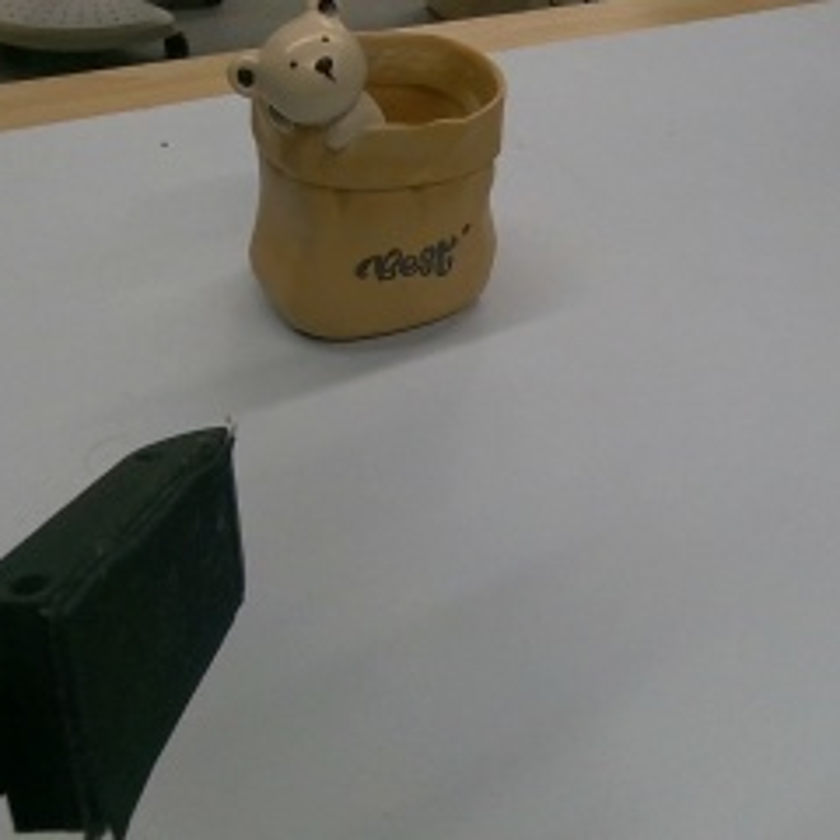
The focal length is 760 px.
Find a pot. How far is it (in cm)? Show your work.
Location: (376, 190)
Edges: (260, 169), (495, 169)
Size in the image = 495 - 260 = 235 px
True size ≈ 7.1 cm
Depth = focal length * true size / size in the image = 760 * 7.1 / 235 = 23.0 cm
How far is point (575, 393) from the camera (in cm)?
25.5
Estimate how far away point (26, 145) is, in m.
0.33
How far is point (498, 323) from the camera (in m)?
0.28
